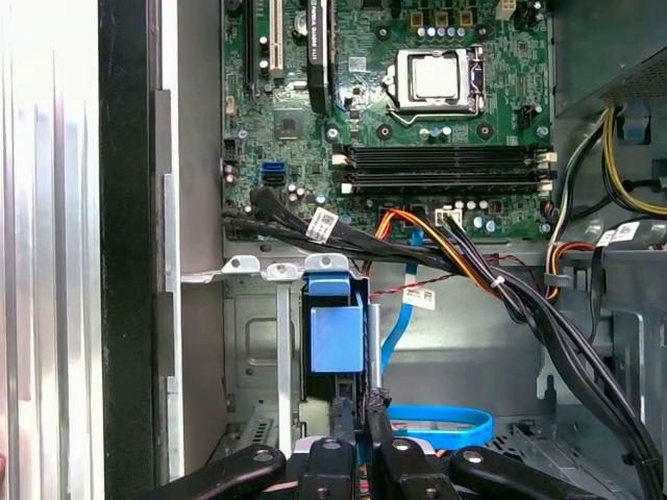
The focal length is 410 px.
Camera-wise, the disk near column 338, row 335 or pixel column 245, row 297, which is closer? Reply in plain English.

The disk near column 338, row 335 is the nearer one.

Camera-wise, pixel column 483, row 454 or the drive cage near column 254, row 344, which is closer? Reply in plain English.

Pixel column 483, row 454 is the nearer one.

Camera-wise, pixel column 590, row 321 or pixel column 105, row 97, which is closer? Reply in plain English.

Pixel column 105, row 97 is the nearer one.

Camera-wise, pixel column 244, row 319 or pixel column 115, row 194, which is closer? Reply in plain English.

Pixel column 115, row 194 is the nearer one.

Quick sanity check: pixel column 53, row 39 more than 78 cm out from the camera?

No

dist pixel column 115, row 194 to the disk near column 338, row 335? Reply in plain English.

They're about 9.9 cm apart.

